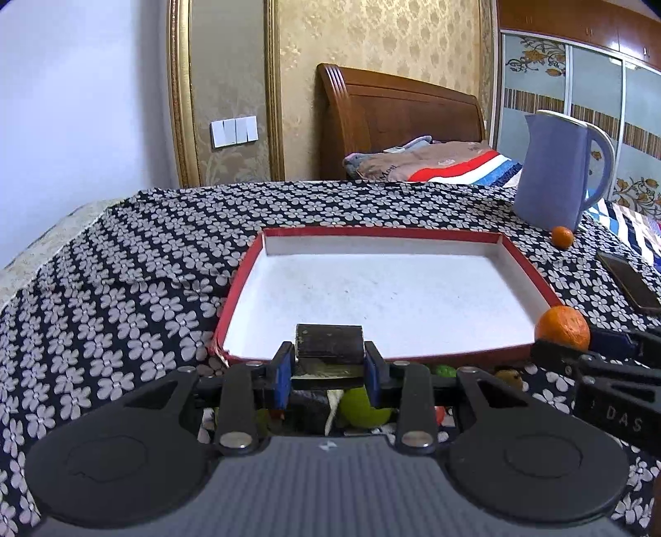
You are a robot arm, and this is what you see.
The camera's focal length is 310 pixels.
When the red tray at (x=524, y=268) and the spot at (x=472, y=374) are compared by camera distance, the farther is the red tray at (x=524, y=268).
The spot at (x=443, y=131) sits 175.3 cm from the camera.
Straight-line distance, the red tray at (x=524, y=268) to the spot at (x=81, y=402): 48.1 cm.
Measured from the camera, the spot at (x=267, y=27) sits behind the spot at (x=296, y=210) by 29.8 cm.
